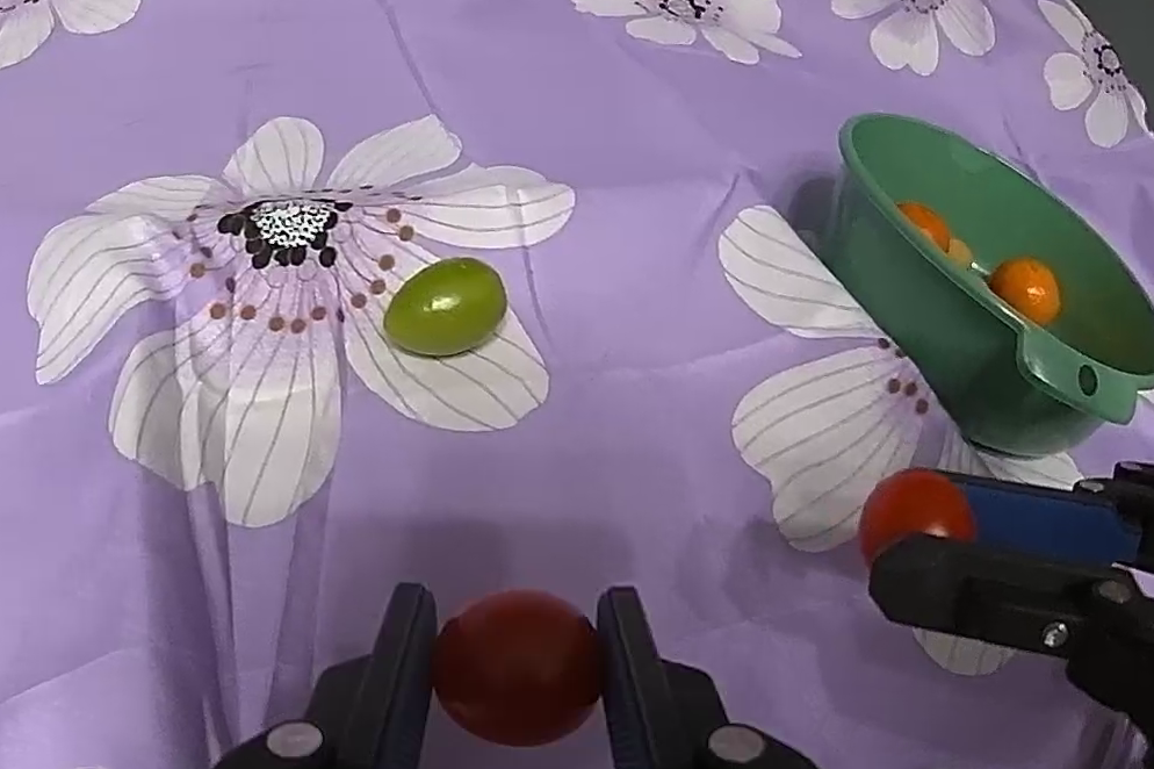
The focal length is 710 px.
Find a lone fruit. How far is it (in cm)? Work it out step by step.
Position in the image: (446, 306)
Opposite edges: (387, 340), (502, 282)
Size in the image = √((502 − 387)² + (340 − 282)²) = 129 px
Real size ≈ 4.7 cm
Distance = focal length × real size / size in the image = 710 × 4.7 / 129 = 25.9 cm
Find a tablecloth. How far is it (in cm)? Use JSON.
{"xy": [152, 54], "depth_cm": 38.6}
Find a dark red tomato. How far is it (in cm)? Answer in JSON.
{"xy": [518, 669], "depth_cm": 10.5}
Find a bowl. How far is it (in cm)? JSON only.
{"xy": [895, 251], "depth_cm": 24.9}
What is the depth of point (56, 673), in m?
0.15
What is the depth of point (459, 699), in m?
0.11
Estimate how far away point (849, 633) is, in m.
0.21
